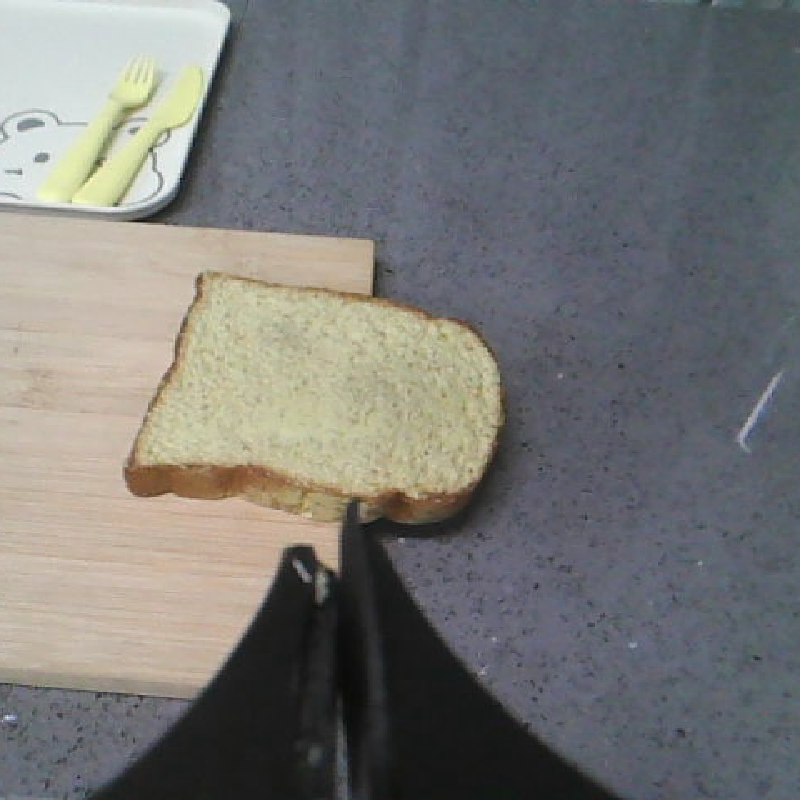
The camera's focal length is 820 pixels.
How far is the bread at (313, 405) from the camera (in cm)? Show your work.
True size: about 13.8 cm
Edges: (163, 381), (497, 435)
Size in the image = sqrt((497 - 163)^2 + (435 - 381)^2) = 338 px
Depth = focal length * true size / size in the image = 820 * 13.8 / 338 = 33.5 cm
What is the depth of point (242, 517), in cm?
31.9
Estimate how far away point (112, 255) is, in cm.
41.5
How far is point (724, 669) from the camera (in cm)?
29.9
